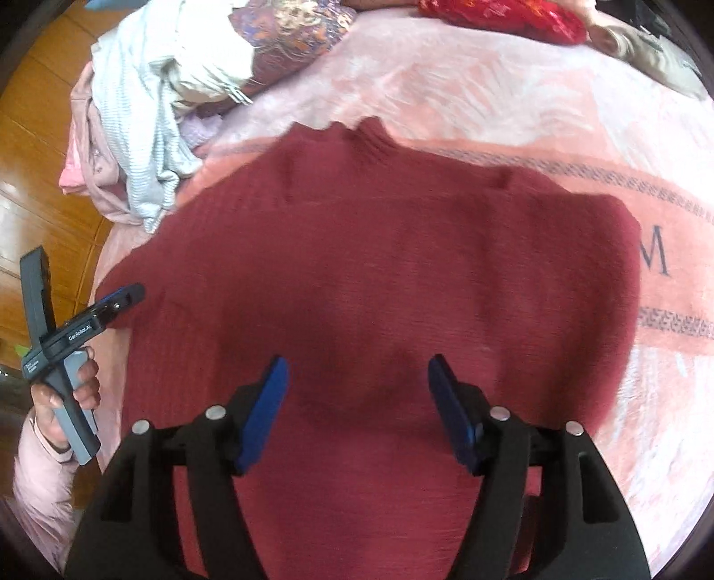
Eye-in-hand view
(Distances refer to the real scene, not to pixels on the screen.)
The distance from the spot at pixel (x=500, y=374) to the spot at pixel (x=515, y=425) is 7.4 cm.
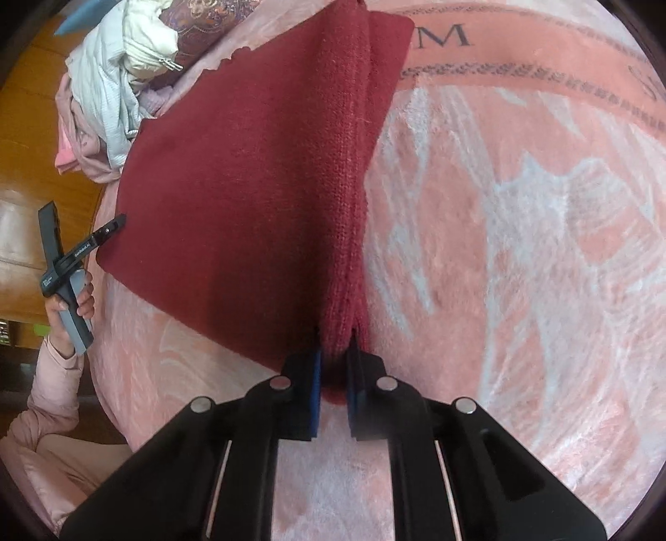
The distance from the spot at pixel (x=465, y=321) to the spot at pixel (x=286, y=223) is 10.0 cm.
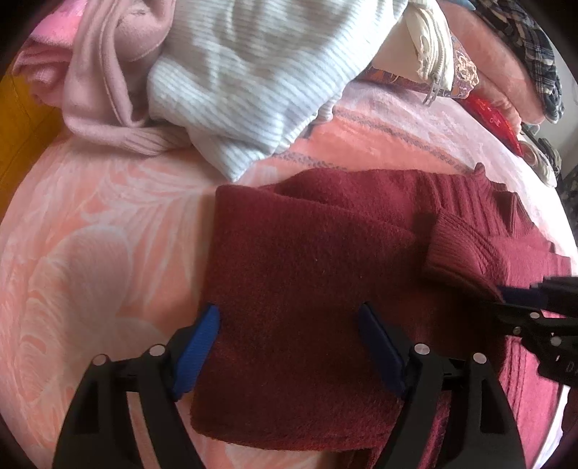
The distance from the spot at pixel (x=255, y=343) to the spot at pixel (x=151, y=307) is 7.7 cm.
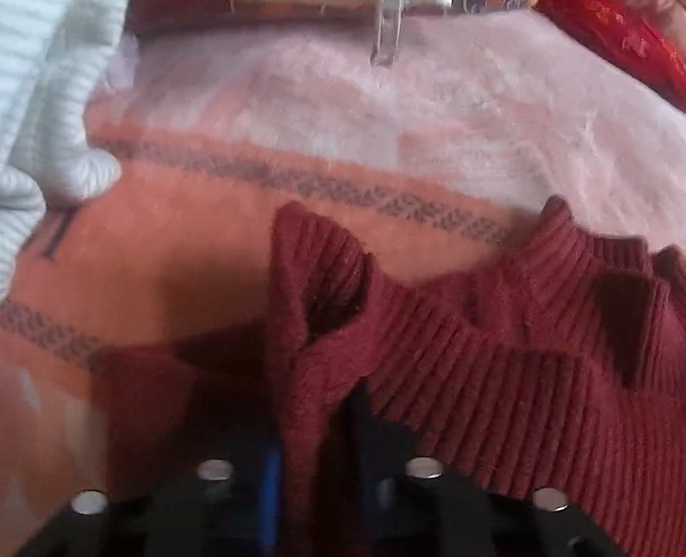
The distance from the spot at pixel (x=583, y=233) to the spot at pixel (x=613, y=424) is 10.0 cm.
